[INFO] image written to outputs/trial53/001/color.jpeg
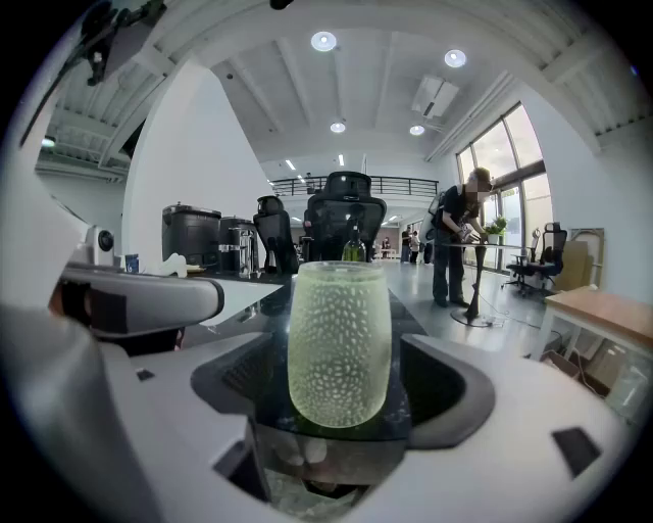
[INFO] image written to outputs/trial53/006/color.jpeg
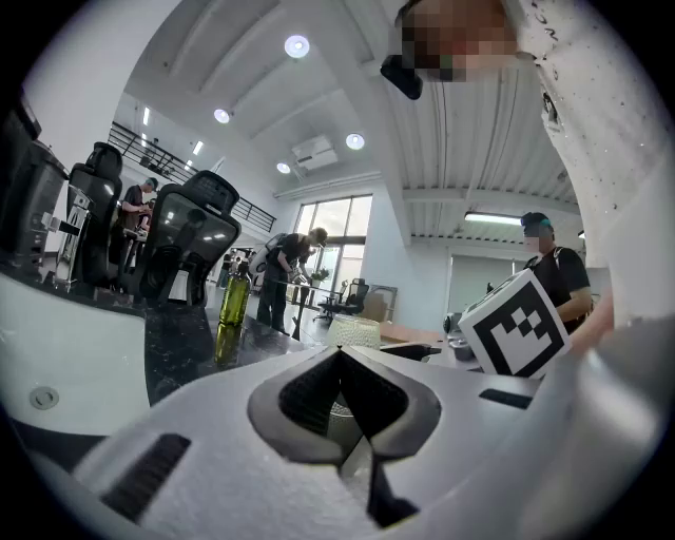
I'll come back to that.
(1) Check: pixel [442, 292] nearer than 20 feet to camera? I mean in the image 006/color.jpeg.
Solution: Yes
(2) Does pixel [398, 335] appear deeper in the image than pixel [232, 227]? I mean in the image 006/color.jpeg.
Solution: Yes
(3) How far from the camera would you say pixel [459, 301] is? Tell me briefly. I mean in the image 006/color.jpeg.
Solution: I'd estimate 10.5 feet.
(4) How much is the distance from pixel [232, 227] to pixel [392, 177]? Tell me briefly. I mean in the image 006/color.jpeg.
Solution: About 7.2 feet apart.
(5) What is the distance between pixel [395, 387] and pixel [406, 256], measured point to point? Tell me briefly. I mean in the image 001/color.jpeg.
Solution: Roughly 19.4 feet.
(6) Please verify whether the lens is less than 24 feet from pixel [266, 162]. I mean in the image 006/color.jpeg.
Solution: Yes
